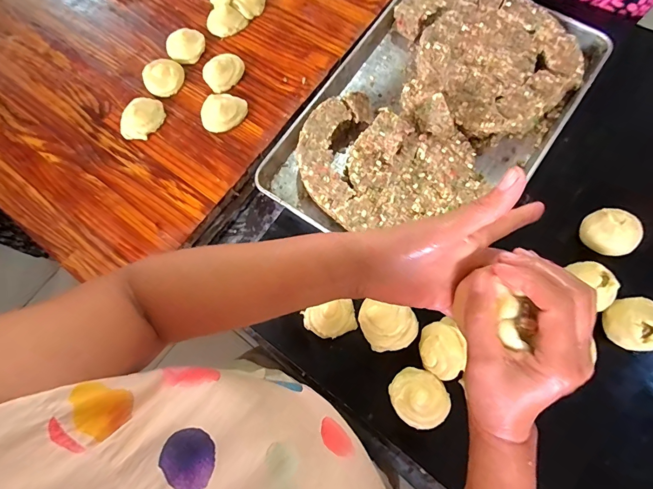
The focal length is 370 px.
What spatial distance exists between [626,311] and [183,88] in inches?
34.31

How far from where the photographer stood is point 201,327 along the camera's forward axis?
1.060 feet

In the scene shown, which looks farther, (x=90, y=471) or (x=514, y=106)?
(x=514, y=106)

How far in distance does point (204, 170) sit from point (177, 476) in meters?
0.572

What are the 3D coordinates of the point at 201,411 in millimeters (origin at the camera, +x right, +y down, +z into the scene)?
(-83, 111, 248)

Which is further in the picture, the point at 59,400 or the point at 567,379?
the point at 567,379

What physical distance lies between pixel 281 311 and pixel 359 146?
16.53 inches

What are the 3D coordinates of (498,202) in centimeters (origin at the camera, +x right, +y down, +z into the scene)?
(10.6, -2.6, 22.9)

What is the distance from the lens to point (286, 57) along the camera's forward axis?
75.4 centimetres

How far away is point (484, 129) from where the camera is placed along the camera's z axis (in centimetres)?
65.7

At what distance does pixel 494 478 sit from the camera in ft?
0.884

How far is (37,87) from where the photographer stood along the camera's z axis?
0.811 metres

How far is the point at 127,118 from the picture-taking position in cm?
73.6

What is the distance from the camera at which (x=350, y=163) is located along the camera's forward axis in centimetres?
65.3

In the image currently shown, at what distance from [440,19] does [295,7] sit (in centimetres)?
30.5

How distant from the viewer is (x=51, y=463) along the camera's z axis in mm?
177

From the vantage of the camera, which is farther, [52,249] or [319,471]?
[52,249]

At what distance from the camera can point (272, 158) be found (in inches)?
26.99

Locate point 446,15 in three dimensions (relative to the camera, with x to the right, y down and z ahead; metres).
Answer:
(0.231, -0.442, 0.712)

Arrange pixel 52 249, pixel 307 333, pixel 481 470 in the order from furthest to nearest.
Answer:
1. pixel 52 249
2. pixel 307 333
3. pixel 481 470

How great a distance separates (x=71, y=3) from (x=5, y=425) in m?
1.030

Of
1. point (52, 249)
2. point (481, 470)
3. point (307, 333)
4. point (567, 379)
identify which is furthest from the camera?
point (52, 249)

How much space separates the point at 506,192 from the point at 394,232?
0.245ft
